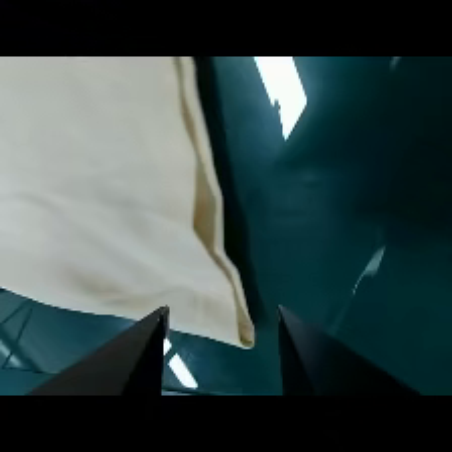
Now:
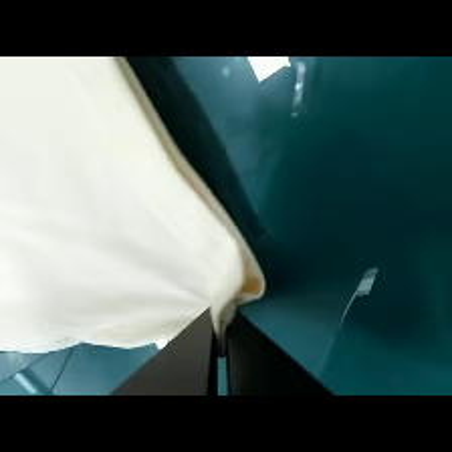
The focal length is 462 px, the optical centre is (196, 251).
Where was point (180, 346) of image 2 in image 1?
on the gripper
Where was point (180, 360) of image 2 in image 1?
on the gripper
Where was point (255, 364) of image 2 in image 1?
on the gripper
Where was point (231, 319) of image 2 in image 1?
on the gripper
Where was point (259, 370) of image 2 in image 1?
on the gripper
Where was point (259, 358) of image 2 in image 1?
on the gripper
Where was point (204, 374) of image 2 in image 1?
on the gripper
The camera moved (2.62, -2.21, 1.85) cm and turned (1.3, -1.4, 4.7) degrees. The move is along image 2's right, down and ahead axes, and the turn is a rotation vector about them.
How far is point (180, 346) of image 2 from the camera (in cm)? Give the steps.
Same point in image 1: it moves with the camera, so can't triangulate
Depth ~ 13.0 cm
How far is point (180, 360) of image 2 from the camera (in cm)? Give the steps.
Same point in image 1: it moves with the camera, so can't triangulate
Depth ~ 12.1 cm
